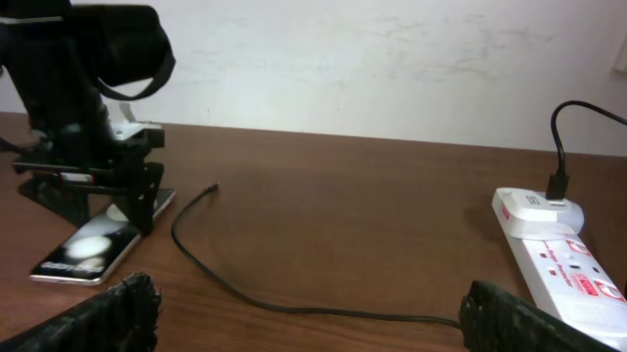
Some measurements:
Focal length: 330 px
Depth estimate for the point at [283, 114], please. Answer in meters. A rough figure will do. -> 0.64
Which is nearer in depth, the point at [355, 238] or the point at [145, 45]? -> point at [145, 45]
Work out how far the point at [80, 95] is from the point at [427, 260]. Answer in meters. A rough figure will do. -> 0.36
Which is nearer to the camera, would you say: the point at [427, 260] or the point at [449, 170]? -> point at [427, 260]
